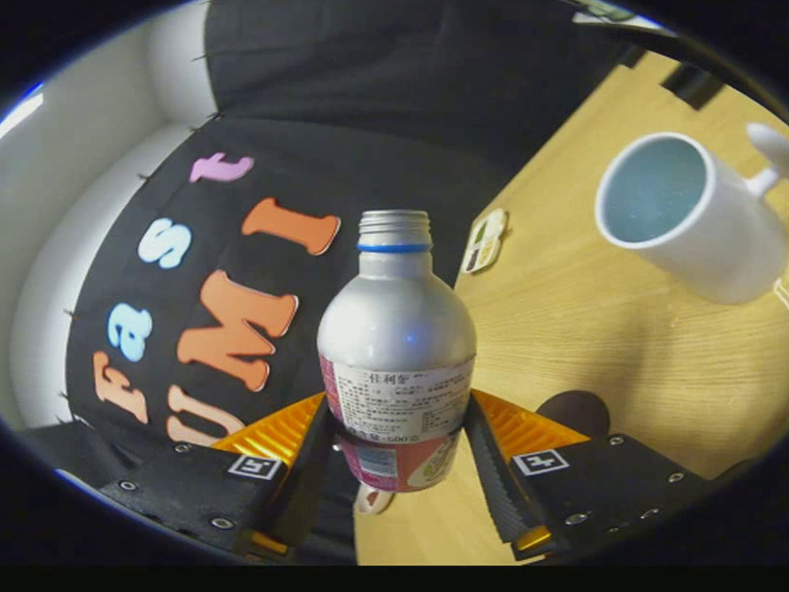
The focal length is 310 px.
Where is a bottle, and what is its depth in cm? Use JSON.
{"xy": [395, 350], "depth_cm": 9.8}
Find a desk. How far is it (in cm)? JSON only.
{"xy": [610, 360], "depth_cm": 18.9}
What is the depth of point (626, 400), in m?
0.154
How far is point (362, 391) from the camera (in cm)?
10.4
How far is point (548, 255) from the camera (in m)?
0.337
